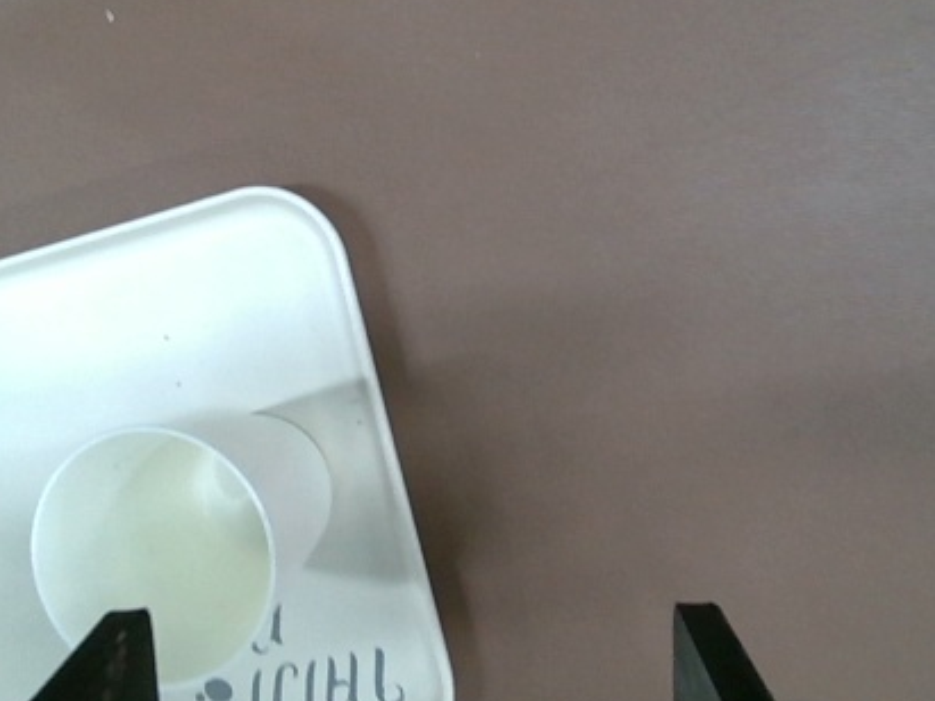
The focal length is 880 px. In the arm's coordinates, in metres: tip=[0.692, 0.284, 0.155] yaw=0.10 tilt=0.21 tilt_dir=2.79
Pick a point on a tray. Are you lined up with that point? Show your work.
Tray: at (205, 308)
Spot straight below the gripper: (521, 455)
Error right in the picture ≈ -0.119 m
Error up in the picture ≈ 0.053 m
Picture right, in the arm's axes = (cos(yaw), sin(yaw)) = (cos(0.10), sin(0.10)) = (0.995, 0.100)
Picture up, in the arm's axes = (-sin(yaw), cos(yaw)) = (-0.100, 0.995)
Move = error right × picture right + error up × picture up = -0.119 × (0.995, 0.100) + 0.053 × (-0.100, 0.995) = (-0.124, 0.041) m
Target = tip + move = (0.692, 0.284) + (-0.124, 0.041) = (0.568, 0.325) m
Length of the move = √((-0.124)² + 0.041²) = 0.131 m
Lined up (within 0.02 m)? 0.131 ≥ 0.02, so no
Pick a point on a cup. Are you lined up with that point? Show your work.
Cup: at (155, 522)
Spot straight below the gripper: (521, 455)
Error right in the picture ≈ -0.135 m
Error up in the picture ≈ -0.026 m
Picture right, in the arm's axes = (cos(yaw), sin(yaw)) = (cos(0.10), sin(0.10)) = (0.995, 0.100)
Picture up, in the arm's axes = (-sin(yaw), cos(yaw)) = (-0.100, 0.995)
Move = error right × picture right + error up × picture up = -0.135 × (0.995, 0.100) + (-0.026) × (-0.100, 0.995) = (-0.132, -0.039) m
Target = tip + move = (0.692, 0.284) + (-0.132, -0.039) = (0.560, 0.245) m
Length of the move = √((-0.132)² + (-0.039)²) = 0.138 m
Lined up (within 0.02 m)? 0.138 ≥ 0.02, so no
